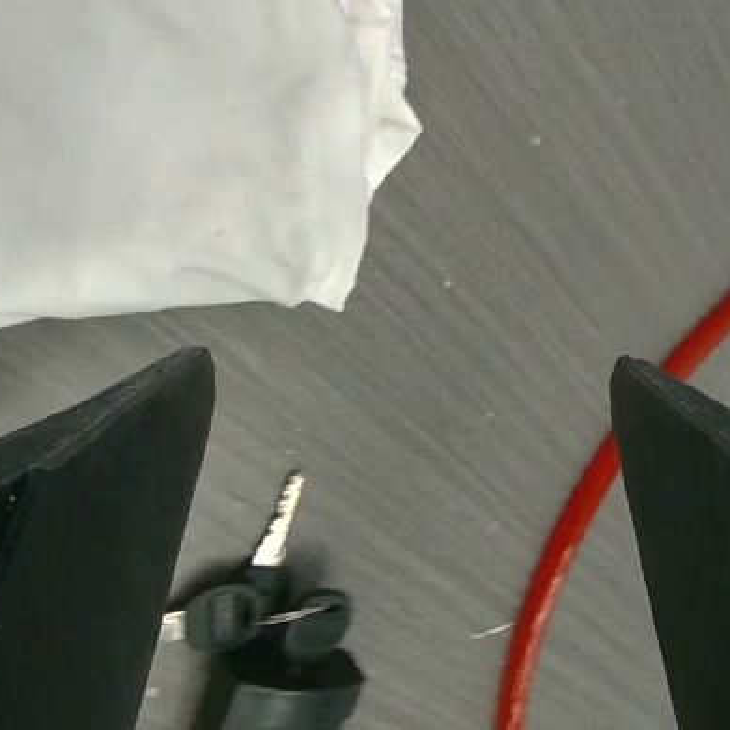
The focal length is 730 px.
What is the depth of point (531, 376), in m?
0.331
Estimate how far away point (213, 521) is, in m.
0.262
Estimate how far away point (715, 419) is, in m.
0.106
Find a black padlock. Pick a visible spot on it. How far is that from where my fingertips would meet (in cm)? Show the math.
Where the fingertips would meet: at (409, 368), depth: about 14.9 cm
Black padlock: at (264, 691), depth: about 25.5 cm
Ahead = object depth - fingertip depth = 25.5 - 14.9 = 10.6 cm
Right of the fingertips: about -5.3 cm
Down from the fingertips: about 12.6 cm
Total distance = sqrt(ahead^2 + right^2 + down^2) = sqrt(10.6^2 + (-5.3)^2 + 12.6^2) = 17.3 cm
